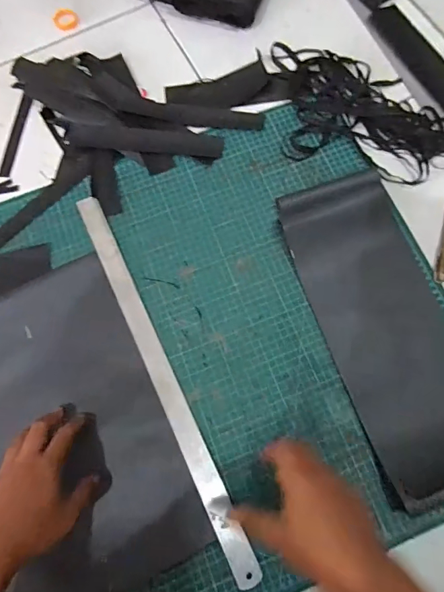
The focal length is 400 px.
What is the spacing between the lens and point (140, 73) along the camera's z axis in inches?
25.23

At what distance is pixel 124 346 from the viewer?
534 millimetres

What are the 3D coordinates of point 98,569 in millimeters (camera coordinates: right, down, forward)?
(-138, 306, 479)

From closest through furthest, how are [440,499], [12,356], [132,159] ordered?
[440,499] < [12,356] < [132,159]

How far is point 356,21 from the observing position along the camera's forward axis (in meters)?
0.661

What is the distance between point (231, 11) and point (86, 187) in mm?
391

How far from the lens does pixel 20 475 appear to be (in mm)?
423

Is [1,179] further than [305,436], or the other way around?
[1,179]

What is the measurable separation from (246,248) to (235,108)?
0.785 feet

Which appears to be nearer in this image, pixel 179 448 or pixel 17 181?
pixel 179 448

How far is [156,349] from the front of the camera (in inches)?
20.95

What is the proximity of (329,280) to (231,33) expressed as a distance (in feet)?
1.534

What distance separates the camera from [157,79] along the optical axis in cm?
64.0

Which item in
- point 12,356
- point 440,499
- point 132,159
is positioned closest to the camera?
point 440,499

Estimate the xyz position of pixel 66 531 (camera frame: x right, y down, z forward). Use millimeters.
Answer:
(-156, 235, 426)

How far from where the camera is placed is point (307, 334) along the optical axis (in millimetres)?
529

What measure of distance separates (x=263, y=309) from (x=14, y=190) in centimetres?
42.3

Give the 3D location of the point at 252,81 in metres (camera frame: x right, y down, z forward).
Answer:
(0.050, -0.352, 0.631)

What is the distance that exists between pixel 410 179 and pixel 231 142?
272 mm

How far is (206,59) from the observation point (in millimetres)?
647

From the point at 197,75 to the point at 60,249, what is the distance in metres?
0.361

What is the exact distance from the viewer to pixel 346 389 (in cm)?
51.2

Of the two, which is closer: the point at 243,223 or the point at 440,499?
the point at 440,499
